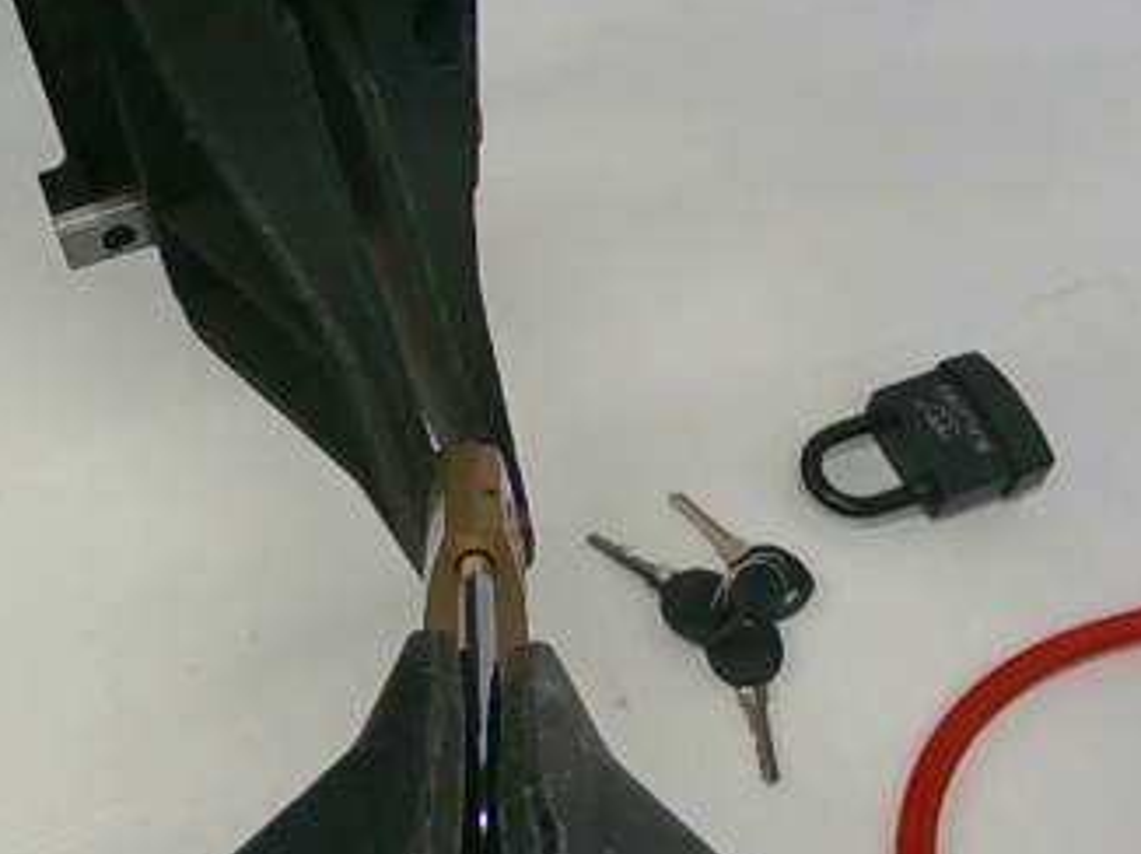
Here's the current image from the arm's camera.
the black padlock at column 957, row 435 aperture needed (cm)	5.2
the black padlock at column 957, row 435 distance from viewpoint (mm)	504
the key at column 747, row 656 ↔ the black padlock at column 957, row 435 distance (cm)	12.0
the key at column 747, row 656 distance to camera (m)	0.466
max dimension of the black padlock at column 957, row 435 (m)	0.088
